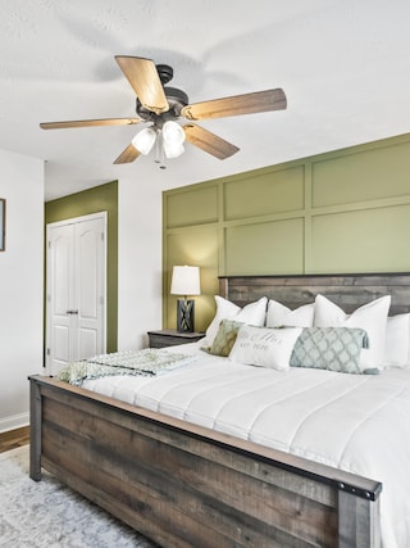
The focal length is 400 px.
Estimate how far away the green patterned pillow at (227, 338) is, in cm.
307.8
